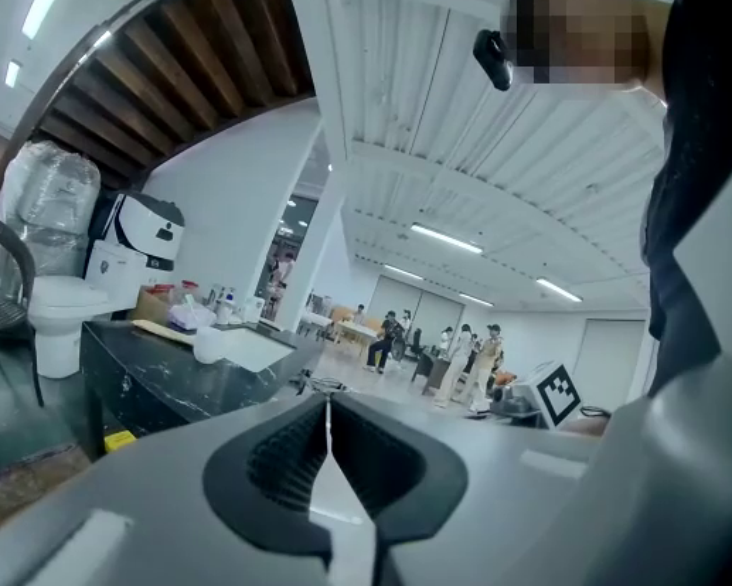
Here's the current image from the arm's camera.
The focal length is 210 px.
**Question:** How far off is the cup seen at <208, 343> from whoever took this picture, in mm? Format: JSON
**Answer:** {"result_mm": 445}

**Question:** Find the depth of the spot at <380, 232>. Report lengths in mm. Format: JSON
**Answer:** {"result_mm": 4064}

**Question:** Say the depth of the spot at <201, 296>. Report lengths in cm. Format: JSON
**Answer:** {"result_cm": 138.9}

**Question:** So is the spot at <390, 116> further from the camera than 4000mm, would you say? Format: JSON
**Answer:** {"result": false}

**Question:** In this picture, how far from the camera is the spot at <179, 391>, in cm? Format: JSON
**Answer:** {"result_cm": 29.7}

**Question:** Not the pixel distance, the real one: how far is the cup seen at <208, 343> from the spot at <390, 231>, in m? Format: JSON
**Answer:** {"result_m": 3.826}

